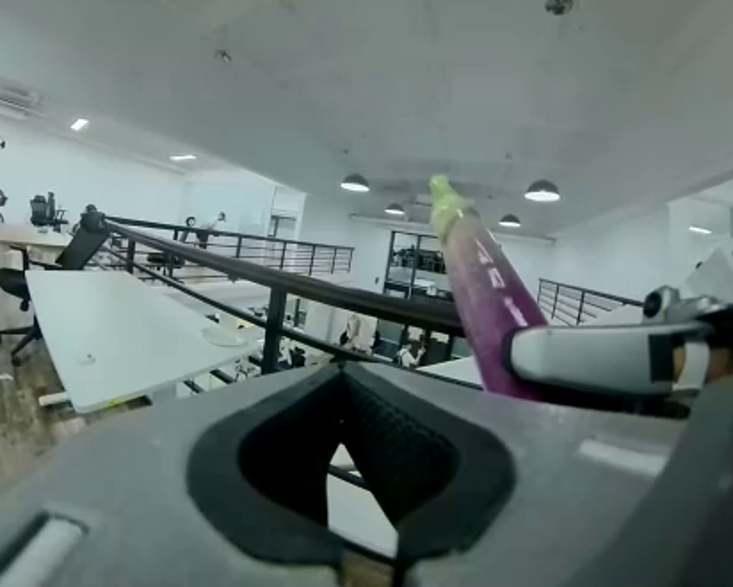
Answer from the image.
- Does the camera see the spot at [294, 15] from a shorter distance than the spot at [203, 73]?
a) Yes
b) No
- a
- Which has more distance from the camera: the spot at [417, 308] or the spot at [429, 15]?
a) the spot at [417, 308]
b) the spot at [429, 15]
- b
- Estimate how far the spot at [294, 15] lies from the spot at [417, 308] in the physical scene.
a) 3.47 m
b) 11.03 m
c) 6.18 m
- a
- How far away from the viewer does the spot at [125, 109] sit?
a) 13.23 m
b) 1.87 m
c) 6.89 m
d) 3.59 m
- b
- what is distance of the spot at [214, 68] to the camera
a) 1.73 m
b) 1.23 m
c) 2.45 m
- c
- What's the range from the camera to the spot at [367, 8]?
a) 3.28 m
b) 1.09 m
c) 1.89 m
d) 0.63 m
- c
- Find the real distance, not the image one, between the spot at [429, 15] and the spot at [203, 73].
a) 8.51 m
b) 5.00 m
c) 2.94 m
d) 14.47 m
- c
